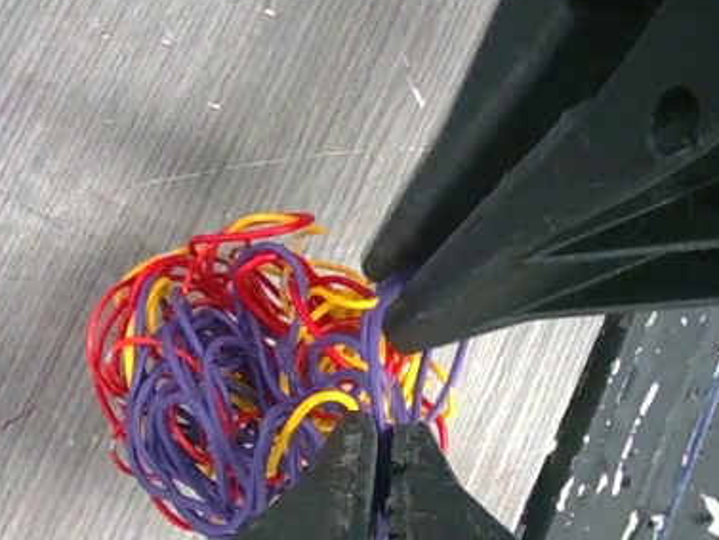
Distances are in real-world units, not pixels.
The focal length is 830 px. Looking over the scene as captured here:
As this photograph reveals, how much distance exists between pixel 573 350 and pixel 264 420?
0.626 feet

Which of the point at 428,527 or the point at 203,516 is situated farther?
the point at 203,516

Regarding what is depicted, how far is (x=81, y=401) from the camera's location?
239 millimetres

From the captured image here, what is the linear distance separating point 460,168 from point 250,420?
0.065 metres

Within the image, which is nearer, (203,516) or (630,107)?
(630,107)

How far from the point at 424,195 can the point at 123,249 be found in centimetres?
12.0

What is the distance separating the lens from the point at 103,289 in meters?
0.241

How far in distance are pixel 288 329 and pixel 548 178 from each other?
0.066m

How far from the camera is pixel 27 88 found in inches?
9.12

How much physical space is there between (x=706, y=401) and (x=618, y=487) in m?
0.060

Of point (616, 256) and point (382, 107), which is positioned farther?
point (382, 107)

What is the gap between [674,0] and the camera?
103 millimetres

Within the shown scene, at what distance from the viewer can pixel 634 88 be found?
0.369ft

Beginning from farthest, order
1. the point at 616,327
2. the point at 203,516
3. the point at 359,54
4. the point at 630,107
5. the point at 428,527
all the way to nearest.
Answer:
the point at 616,327, the point at 359,54, the point at 203,516, the point at 630,107, the point at 428,527

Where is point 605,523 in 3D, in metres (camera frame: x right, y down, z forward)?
(0.103, 0.106, 0.333)

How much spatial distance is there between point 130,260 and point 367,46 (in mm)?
105

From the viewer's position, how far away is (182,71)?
250mm

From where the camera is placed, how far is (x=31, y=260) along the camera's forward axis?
23.3 centimetres

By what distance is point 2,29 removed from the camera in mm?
228

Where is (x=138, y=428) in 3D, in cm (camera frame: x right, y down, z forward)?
(-4.5, 3.3, 16.8)

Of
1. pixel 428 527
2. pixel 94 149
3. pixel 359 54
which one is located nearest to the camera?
pixel 428 527

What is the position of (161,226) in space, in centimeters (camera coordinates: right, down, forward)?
(-5.9, -1.3, 24.9)

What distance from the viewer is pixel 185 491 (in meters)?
0.177
